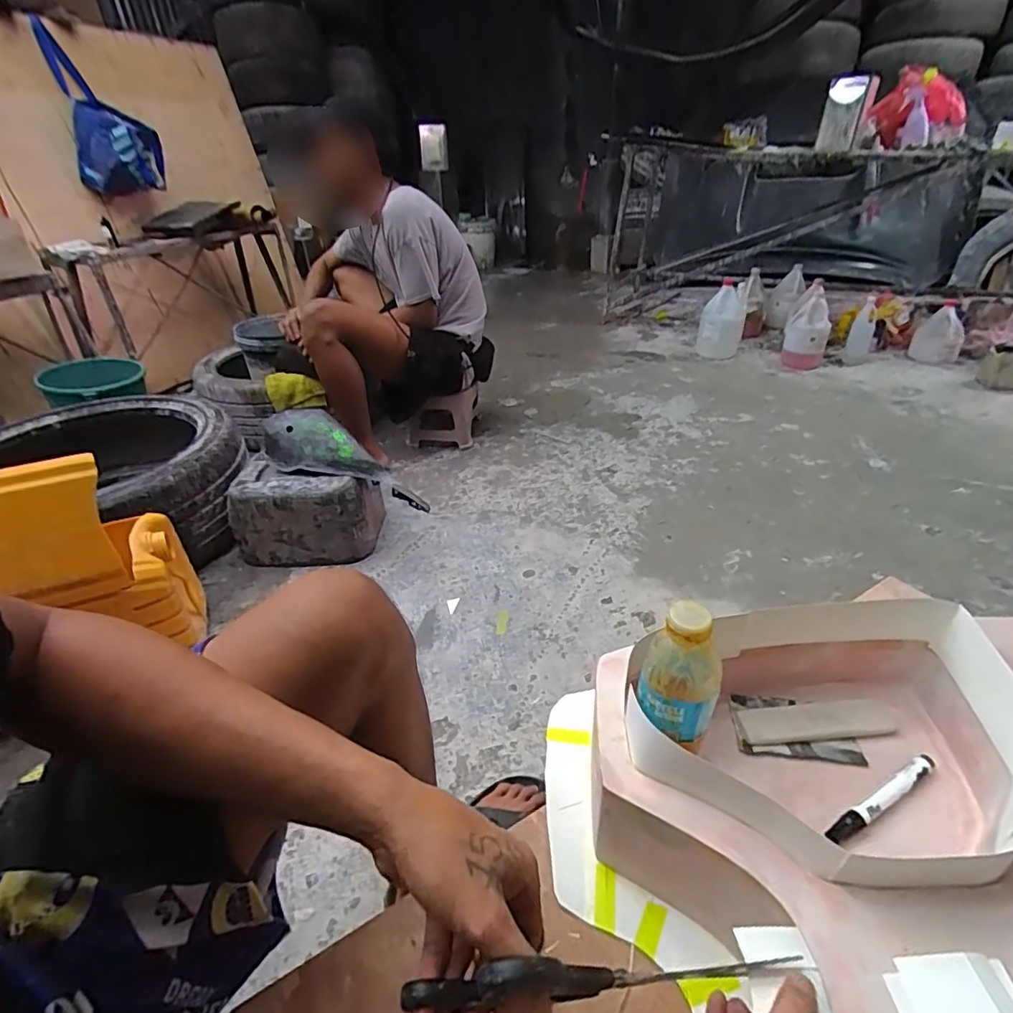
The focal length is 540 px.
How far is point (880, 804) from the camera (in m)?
0.486
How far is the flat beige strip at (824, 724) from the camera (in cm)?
55.7
